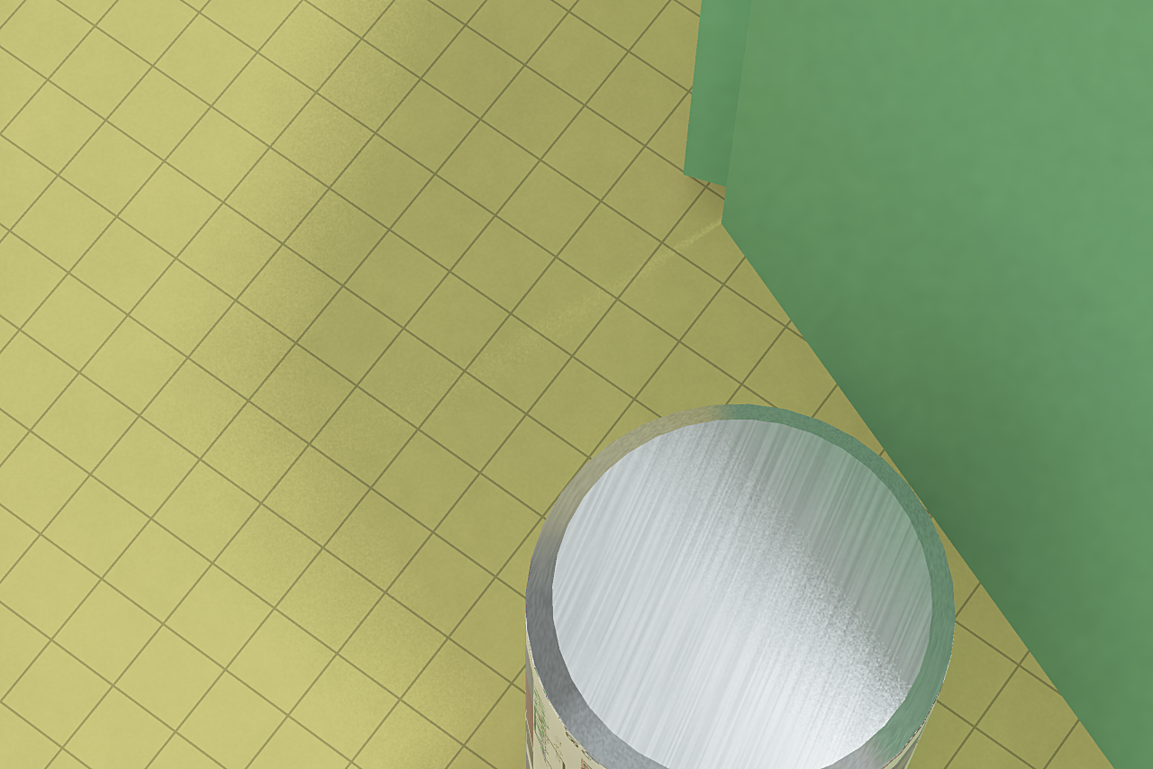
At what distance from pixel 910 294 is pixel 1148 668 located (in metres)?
0.08

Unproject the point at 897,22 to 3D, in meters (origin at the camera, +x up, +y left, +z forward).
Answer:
(0.056, -0.050, 0.518)

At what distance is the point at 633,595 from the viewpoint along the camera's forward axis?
1.678 feet

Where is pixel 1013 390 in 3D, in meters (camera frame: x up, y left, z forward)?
(-0.001, -0.073, 0.563)

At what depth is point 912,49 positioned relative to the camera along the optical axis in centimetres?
51.9

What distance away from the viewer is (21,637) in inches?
24.97

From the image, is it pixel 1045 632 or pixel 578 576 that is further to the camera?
pixel 1045 632

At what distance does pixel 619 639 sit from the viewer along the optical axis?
50.9 centimetres

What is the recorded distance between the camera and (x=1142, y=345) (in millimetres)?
500

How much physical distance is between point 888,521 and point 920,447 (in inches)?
4.47

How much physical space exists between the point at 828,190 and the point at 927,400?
0.04 metres

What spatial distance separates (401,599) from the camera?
63.8 cm

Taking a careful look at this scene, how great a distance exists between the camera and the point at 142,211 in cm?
66.5

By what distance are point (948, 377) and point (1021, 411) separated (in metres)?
0.03

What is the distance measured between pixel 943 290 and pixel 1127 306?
73 millimetres

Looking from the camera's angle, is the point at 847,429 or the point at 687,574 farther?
the point at 847,429

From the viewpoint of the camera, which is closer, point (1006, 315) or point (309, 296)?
point (1006, 315)

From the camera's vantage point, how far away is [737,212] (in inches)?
25.66

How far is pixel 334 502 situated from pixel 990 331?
148 mm

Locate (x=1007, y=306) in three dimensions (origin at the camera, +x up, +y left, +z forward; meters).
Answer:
(0.013, -0.070, 0.543)

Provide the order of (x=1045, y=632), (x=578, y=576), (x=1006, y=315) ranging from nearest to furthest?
(x=578, y=576) → (x=1006, y=315) → (x=1045, y=632)

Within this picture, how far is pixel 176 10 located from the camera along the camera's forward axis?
68.1cm

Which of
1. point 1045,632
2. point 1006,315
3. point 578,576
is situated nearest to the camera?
point 578,576
